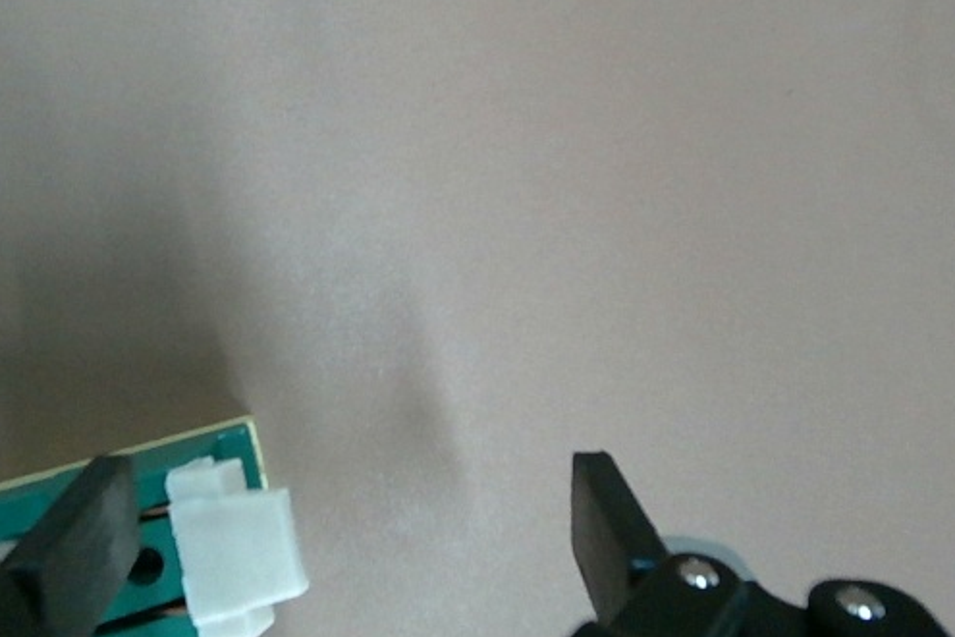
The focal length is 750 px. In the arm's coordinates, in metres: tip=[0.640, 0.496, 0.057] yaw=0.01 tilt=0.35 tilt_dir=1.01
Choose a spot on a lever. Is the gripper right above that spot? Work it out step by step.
Lever: pixel (232, 553)
Where the gripper would land: (321, 447)
Error right in the image ≈ -0.025 m
Error up in the image ≈ -0.014 m
Image right, in the arm's axes = (cos(yaw), sin(yaw)) = (cos(0.01), sin(0.01)) = (1.000, 0.010)
Image up, in the arm's axes = (-sin(yaw), cos(yaw)) = (-0.010, 1.000)
Move = error right × image right + error up × image up = -0.025 × (1.000, 0.010) + (-0.014) × (-0.010, 1.000) = (-0.025, -0.014) m
Target = tip + move = (0.640, 0.496) + (-0.025, -0.014) = (0.615, 0.482) m
Distance to move = √((-0.025)² + (-0.014)²) = 0.029 m
Lined up (within 0.02 m)? 0.029 ≥ 0.02, so no
